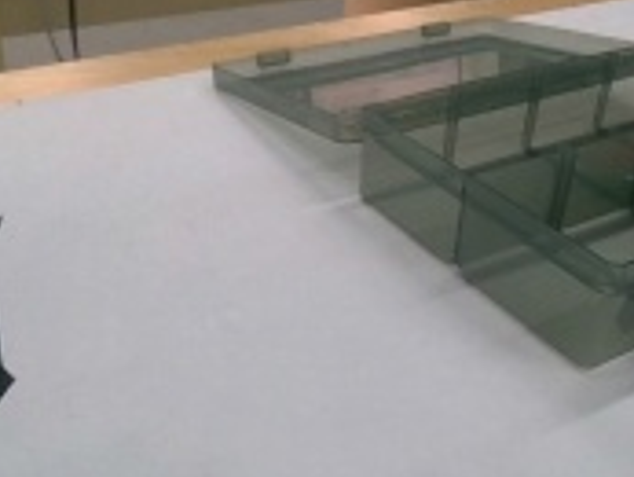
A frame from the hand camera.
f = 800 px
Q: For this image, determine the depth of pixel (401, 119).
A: 33.1cm
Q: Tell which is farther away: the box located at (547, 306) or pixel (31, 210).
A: pixel (31, 210)
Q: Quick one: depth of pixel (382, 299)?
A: 28.3cm
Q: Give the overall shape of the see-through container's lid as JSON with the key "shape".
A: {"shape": "rectangular"}
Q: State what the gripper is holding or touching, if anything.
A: Nothing visible
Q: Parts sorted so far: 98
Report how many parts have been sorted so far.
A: 98 parts
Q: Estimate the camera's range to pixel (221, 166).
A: 36.1cm
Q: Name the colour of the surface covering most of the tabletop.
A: White
